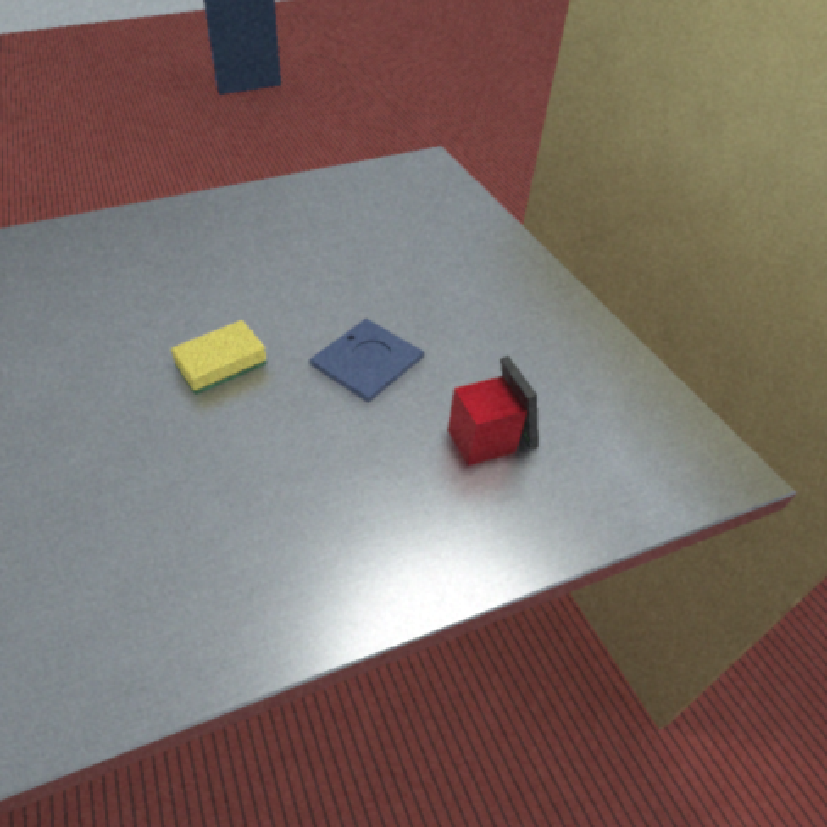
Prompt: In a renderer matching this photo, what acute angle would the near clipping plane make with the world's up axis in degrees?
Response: 48

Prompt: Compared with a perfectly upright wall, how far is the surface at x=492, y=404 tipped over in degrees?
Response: 90

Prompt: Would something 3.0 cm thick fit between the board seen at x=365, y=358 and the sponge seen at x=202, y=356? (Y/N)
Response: Y

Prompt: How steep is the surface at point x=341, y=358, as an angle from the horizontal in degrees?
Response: 0

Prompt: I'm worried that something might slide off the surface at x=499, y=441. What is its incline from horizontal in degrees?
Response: 90

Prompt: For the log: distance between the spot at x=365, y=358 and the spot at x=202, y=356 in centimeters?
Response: 17.6

